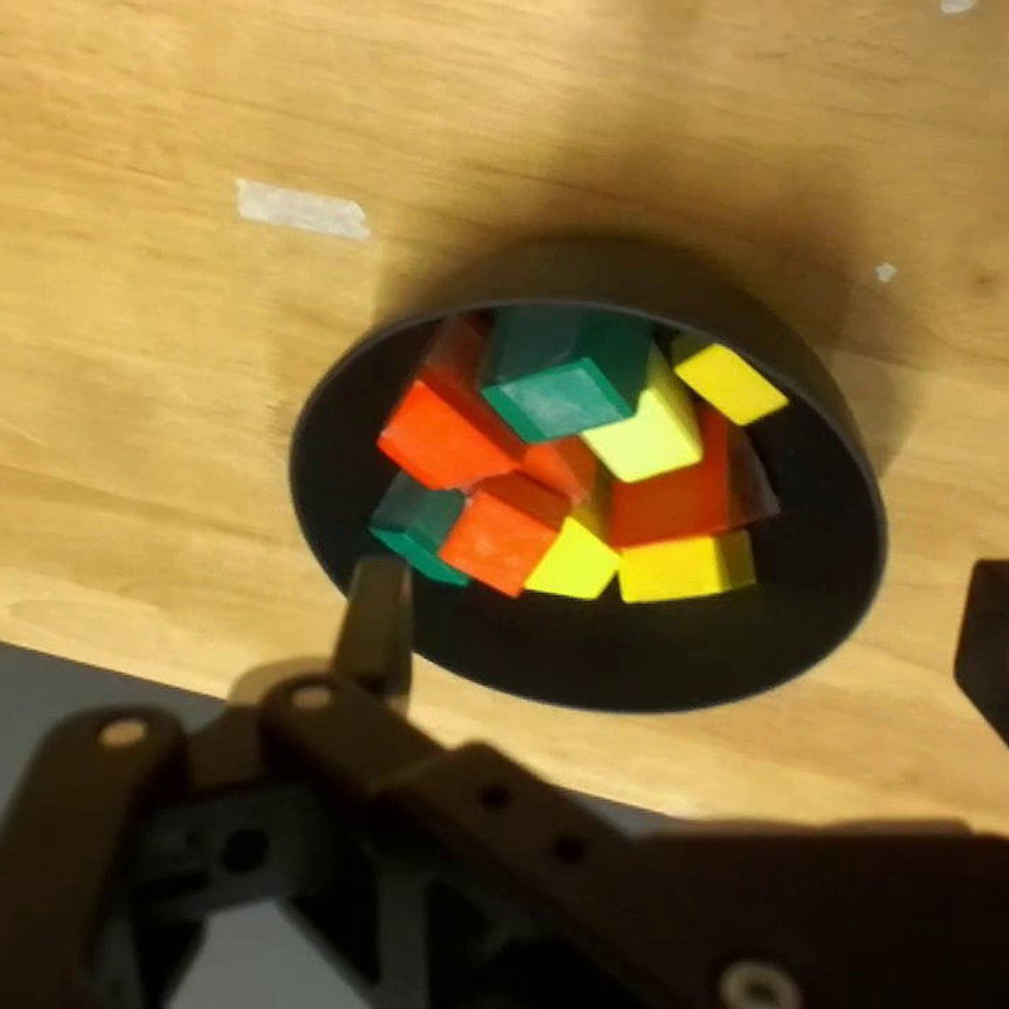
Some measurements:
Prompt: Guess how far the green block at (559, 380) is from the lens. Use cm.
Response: I'd estimate 28 centimeters.

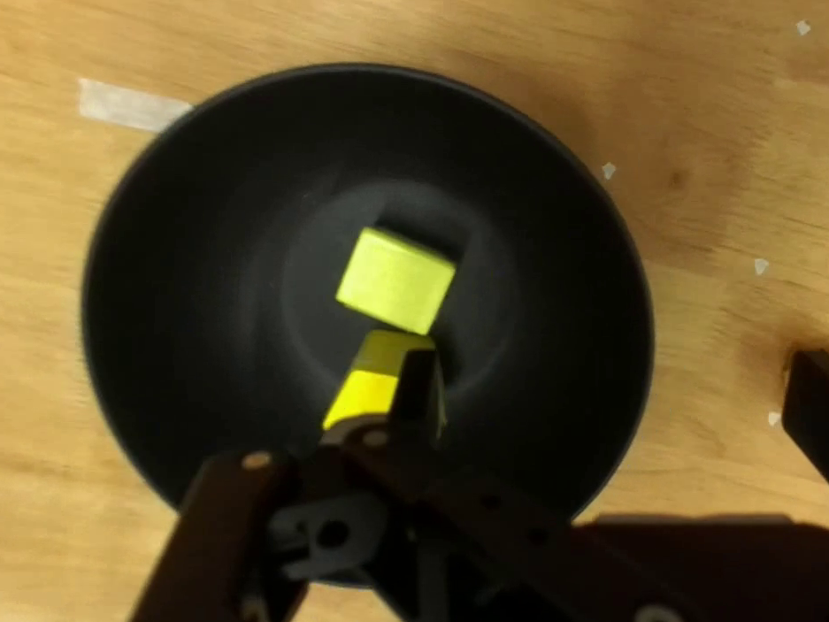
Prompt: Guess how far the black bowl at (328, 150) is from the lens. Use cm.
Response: I'd estimate 22 centimeters.

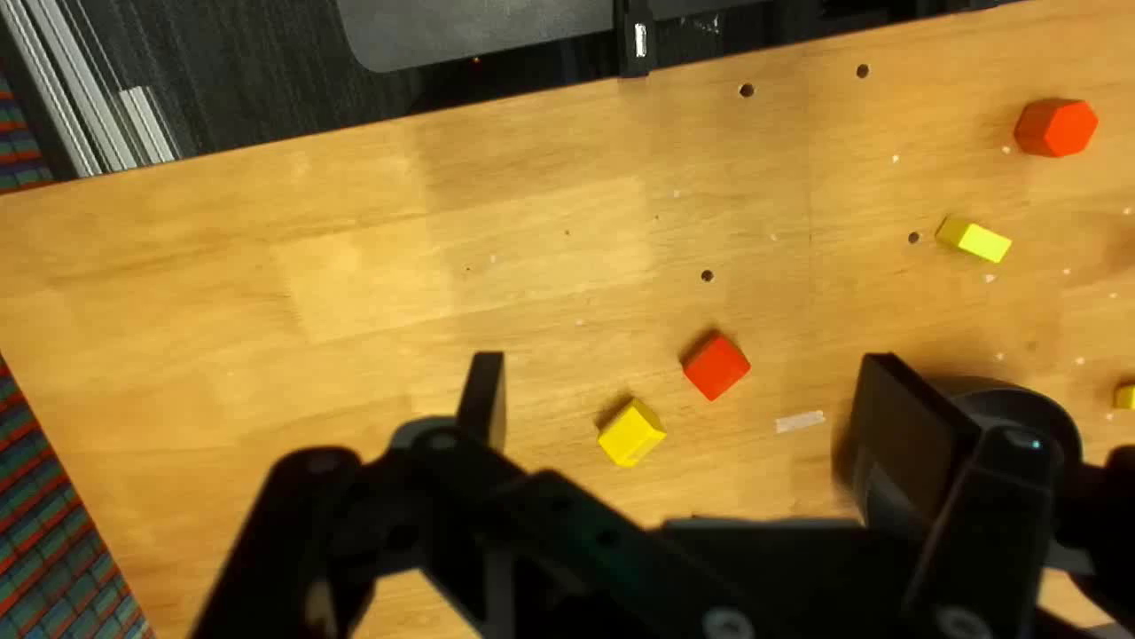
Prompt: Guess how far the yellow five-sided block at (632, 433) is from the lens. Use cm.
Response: I'd estimate 50 centimeters.

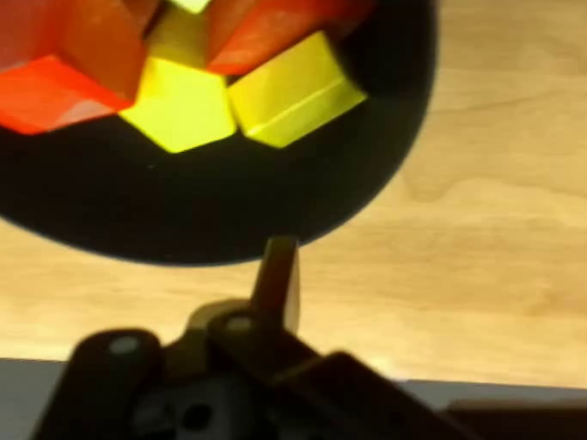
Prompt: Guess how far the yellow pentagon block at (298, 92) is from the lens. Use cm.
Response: I'd estimate 20 centimeters.

